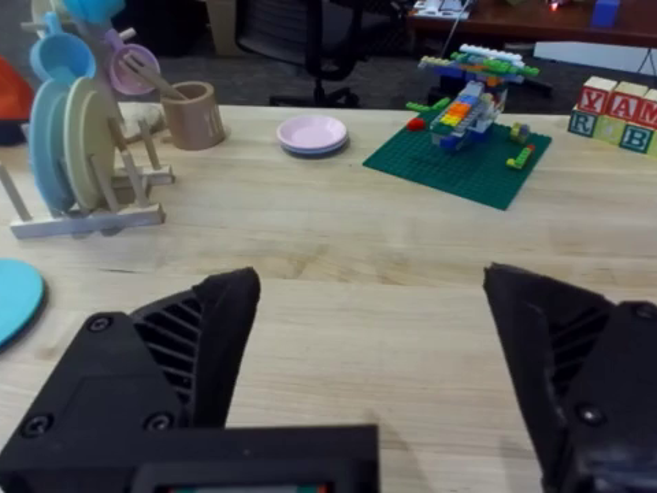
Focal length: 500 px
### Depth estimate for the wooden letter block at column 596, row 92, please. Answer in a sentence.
The wooden letter block at column 596, row 92 sits about 55.6 cm away.

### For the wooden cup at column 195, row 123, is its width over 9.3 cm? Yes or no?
no

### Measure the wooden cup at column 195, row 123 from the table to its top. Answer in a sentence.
It stands 5.7 cm high.

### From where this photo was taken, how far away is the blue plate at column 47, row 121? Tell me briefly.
Looks like 39.8 cm.

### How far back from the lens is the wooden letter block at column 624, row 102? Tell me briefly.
Maybe 54.2 cm.

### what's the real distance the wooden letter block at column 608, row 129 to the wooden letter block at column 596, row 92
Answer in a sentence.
It's about 4.4 cm.

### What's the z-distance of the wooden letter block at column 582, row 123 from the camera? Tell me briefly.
Estimated at 58.2 cm.

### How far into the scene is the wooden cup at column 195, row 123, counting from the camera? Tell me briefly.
Depth: 54.8 cm.

